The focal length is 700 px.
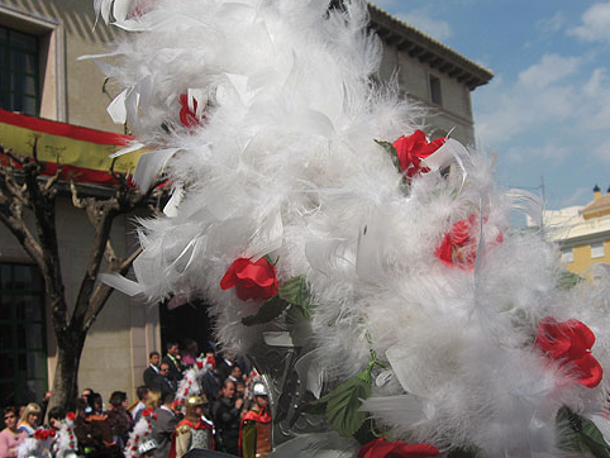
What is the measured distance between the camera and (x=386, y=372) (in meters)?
1.42

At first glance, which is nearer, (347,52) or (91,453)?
(347,52)

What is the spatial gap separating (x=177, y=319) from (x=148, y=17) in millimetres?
14423

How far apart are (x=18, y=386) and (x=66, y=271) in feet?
7.33

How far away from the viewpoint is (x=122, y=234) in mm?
14626

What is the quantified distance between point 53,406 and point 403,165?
8445 millimetres

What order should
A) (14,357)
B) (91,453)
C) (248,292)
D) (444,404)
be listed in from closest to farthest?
(444,404), (248,292), (91,453), (14,357)

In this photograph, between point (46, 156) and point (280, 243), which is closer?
point (280, 243)

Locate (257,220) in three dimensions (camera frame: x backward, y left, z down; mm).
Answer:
(-1626, 110, -19)

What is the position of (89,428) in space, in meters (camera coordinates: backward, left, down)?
(-9.78, 3.00, 2.77)

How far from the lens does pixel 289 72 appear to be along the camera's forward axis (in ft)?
5.69

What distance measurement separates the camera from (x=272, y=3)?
1.88 metres

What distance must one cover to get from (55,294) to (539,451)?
29.8ft

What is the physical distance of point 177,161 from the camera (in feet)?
5.74

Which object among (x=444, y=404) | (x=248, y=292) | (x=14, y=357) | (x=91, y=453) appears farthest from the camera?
(x=14, y=357)

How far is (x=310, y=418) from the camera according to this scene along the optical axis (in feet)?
5.82

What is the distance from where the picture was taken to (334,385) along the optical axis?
1.54m

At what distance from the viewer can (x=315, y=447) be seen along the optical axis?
1682mm

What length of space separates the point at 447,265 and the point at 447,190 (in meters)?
0.21

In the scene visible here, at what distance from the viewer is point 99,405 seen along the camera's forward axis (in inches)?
419

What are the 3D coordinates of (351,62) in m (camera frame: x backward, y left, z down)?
(-1.86, -0.12, -0.44)

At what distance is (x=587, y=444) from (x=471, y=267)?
1.29 feet
